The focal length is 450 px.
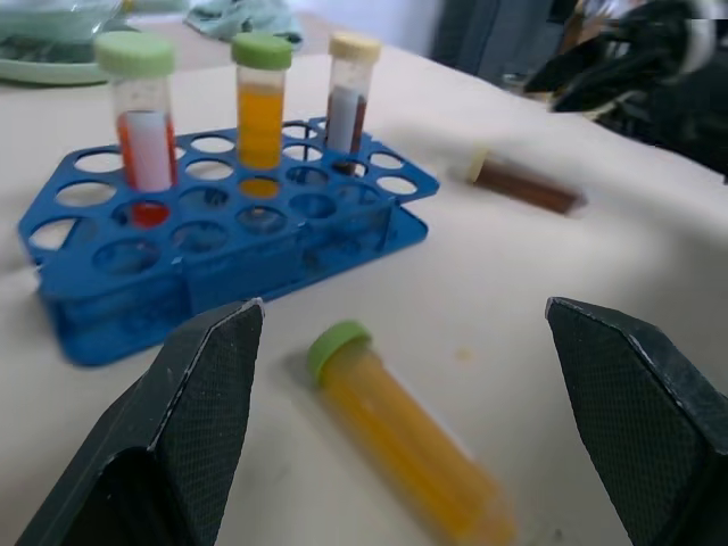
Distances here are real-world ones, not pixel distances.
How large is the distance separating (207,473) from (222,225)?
0.177 meters

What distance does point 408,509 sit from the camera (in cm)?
17.3

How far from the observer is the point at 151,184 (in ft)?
0.788

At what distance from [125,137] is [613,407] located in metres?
0.237

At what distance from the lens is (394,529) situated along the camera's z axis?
166 mm

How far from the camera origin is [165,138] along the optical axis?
0.756ft

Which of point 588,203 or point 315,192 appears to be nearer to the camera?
point 315,192

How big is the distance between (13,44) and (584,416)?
0.562 meters

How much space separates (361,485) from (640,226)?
36.7cm

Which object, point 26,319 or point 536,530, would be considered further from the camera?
point 26,319

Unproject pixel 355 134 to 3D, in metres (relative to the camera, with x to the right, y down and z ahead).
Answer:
(-0.006, -0.101, 0.315)

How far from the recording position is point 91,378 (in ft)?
0.644

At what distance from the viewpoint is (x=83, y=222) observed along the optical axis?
8.68 inches

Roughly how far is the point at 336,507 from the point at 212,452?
4.51 inches

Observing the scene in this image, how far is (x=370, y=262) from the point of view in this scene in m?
0.299

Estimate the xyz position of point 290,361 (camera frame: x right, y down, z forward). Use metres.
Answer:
(-0.036, 0.041, 0.222)

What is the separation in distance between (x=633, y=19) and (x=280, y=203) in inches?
12.57

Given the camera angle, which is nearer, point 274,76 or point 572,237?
point 274,76

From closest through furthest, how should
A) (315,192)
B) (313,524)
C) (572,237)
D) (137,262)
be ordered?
(313,524)
(137,262)
(315,192)
(572,237)

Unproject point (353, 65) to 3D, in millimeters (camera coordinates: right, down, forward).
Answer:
(-7, -135, 283)

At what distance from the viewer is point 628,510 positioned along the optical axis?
0.240ft

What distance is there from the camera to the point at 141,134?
0.726 ft

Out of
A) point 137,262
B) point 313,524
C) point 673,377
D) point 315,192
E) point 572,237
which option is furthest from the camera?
point 572,237
